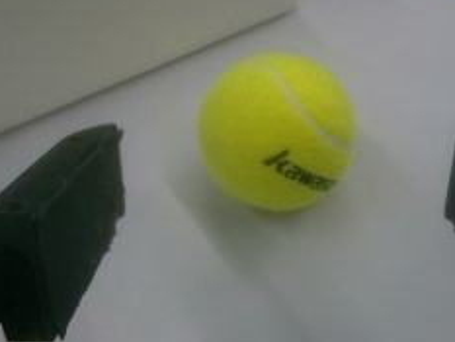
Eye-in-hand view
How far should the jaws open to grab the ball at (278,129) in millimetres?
about 64 millimeters
